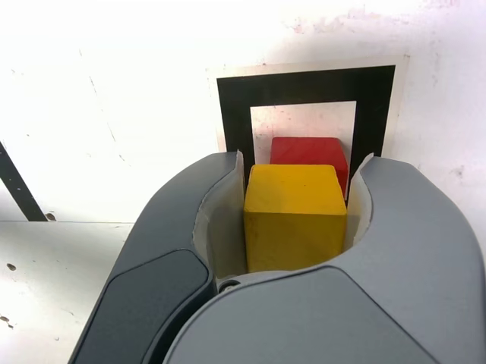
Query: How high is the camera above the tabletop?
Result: It's 17.4 cm up.
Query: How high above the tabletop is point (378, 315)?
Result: It's 14.0 cm up.
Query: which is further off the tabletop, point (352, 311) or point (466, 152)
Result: It's point (352, 311).
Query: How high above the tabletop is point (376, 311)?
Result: It's 14.0 cm up.
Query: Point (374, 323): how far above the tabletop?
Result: It's 14.2 cm up.
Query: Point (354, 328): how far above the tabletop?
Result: It's 14.3 cm up.
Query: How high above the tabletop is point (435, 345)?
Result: It's 14.5 cm up.
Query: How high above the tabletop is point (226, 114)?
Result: It's 0.0 cm up.
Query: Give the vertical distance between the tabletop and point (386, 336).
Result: Its height is 14.4 cm.
